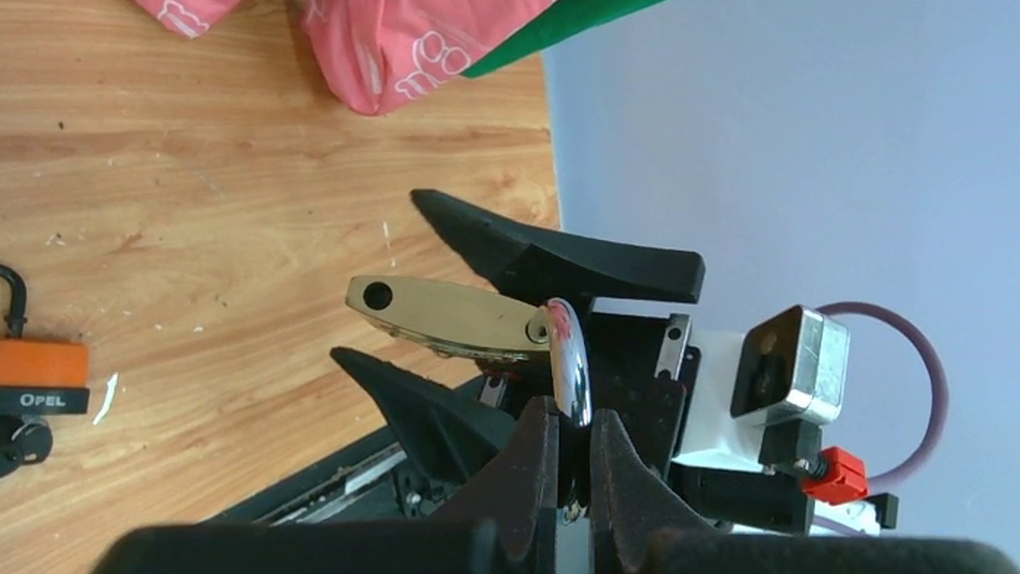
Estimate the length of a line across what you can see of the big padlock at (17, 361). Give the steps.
Real span: about 8.1 cm
Edge pixels: (15, 273), (19, 415)
Span in the image = sqrt((19 - 15)^2 + (415 - 273)^2) = 142 px
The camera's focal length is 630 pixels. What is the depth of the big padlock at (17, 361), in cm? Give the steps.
Depth = focal length * real span / span in the image = 630 * 8.1 / 142 = 35.9 cm
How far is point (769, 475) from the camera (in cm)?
28.2
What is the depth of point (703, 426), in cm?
25.6
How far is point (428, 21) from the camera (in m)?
0.387
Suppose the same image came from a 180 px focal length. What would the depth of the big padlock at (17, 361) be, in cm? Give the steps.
Depth = focal length * real span / span in the image = 180 * 8.1 / 142 = 10.3 cm
